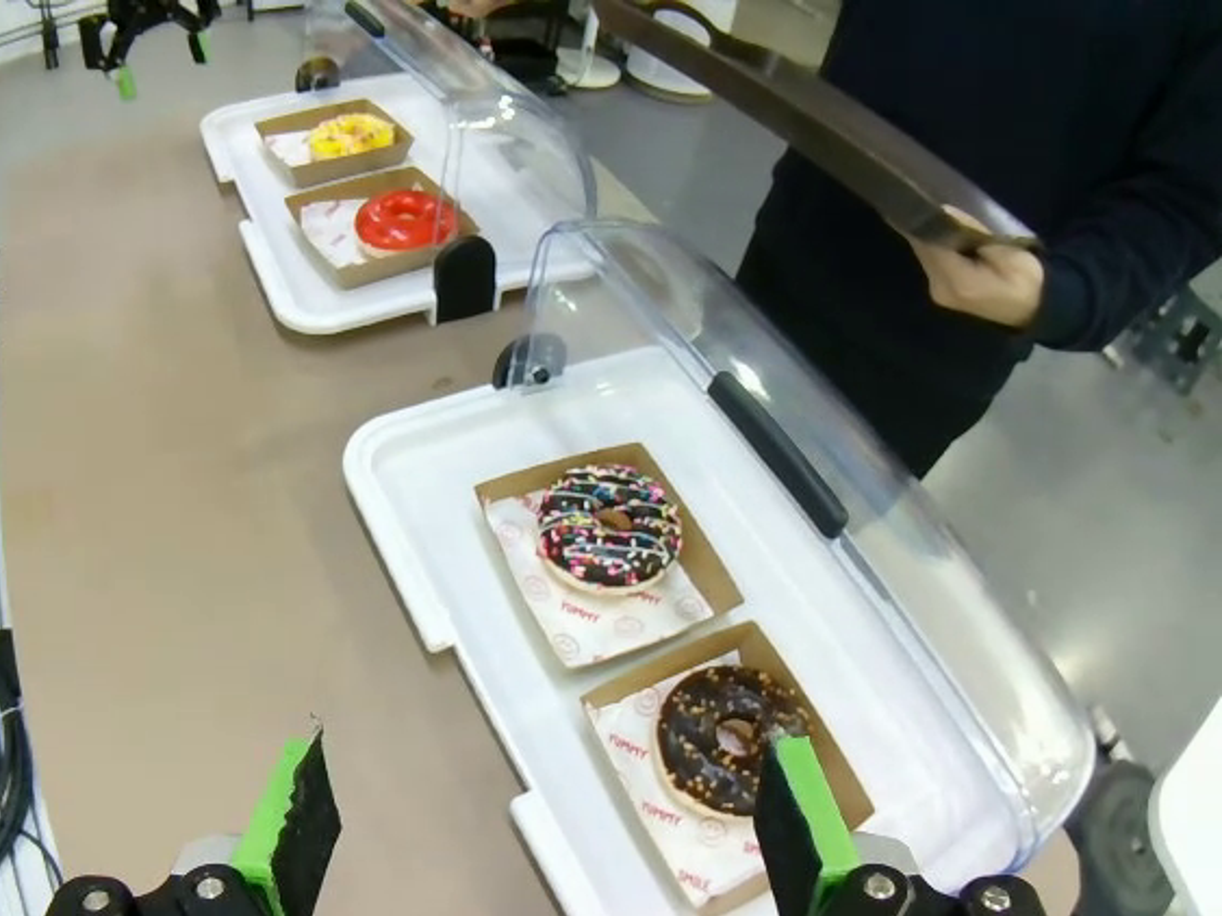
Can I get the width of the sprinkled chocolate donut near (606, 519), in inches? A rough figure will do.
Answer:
Roughly 4 in
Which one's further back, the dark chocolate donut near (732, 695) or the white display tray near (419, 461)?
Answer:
The white display tray
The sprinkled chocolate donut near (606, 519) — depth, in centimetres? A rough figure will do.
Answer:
Roughly 50 cm
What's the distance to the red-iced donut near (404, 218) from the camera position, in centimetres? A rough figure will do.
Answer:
Roughly 67 cm
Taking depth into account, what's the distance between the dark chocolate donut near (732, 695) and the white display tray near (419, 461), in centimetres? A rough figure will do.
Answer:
Roughly 26 cm
